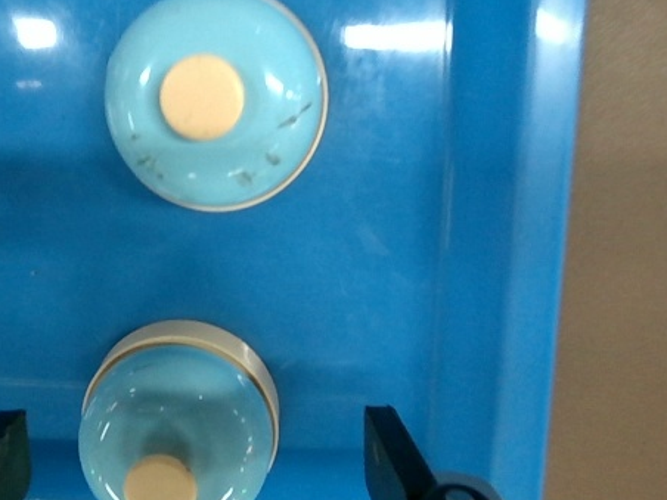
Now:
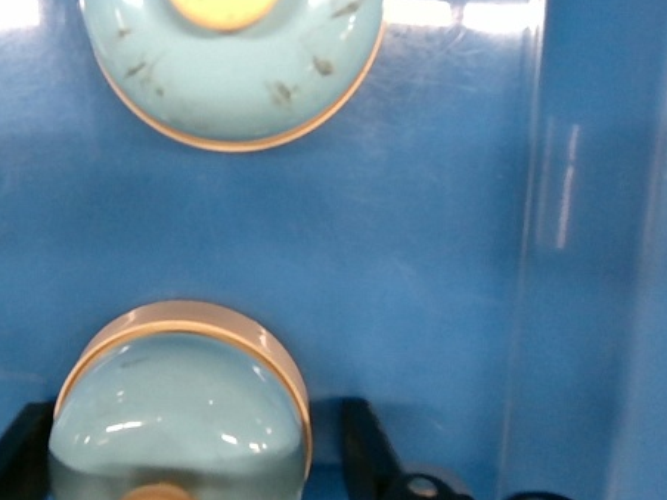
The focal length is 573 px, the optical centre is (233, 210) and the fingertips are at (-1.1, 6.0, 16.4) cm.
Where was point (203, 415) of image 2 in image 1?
[195, 406]
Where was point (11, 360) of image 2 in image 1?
[48, 365]
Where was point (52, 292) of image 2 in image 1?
[80, 313]
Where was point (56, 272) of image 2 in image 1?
[84, 297]
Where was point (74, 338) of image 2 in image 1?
[98, 348]
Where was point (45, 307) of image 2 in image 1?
[75, 324]
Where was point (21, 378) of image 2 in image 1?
[56, 380]
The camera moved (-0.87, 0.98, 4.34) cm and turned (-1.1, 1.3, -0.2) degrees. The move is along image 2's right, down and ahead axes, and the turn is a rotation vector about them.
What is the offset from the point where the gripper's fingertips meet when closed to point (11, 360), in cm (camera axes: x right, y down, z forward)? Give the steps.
In image 1: (48, 365)
Lens distortion: small
Without the rotation = (48, 365) rotated by (1.1, -1.3, 0.2) degrees = (34, 354)
Parallax in x = 34 − 11 = 23 px
Pixels from centre = 34 − 233 = -199 px
Depth = (focal length × move right − pixels from centre × move ahead) ÷ parallax = (573 × (-0.87) − (-199) × 4.34) ÷ 23 = (-498.51 − (-863.66)) ÷ 23 = 365.15 ÷ 23 = 15.9 cm
Right of the camera = (x − centre x) × depth ÷ focal length = (11 − 233) × 15.9 ÷ 573 = -6.2 cm
Down from the camera = (y − centre y) × depth ÷ focal length = (360 − 210) × 15.9 ÷ 573 = 4.2 cm
From the fingertips = (right, down, depth) − fingertips = (-6.2, 4.2, 15.9) − (-1.1, 6.0, 16.4) = (-5.1, -1.8, -0.5) cm
Between the fingers? no
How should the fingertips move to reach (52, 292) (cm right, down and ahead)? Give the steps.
In image 1: (80, 313)
Lens distortion: small, but the parallax is too slight for a reliable depth
Estimated depth ≈ 14.6 cm
Right of the camera = (x − centre x) × depth ÷ focal length = (52 − 233) × 14.6 ÷ 573 = -4.6 cm
Down from the camera = (y − centre y) × depth ÷ focal length = (292 − 210) × 14.6 ÷ 573 = 2.1 cm
From the fingertips = (right, down, depth) − fingertips = (-4.6, 2.1, 14.6) − (-1.1, 6.0, 16.4) = (-3.5, -3.9, -1.8) cm
Between the fingers? no
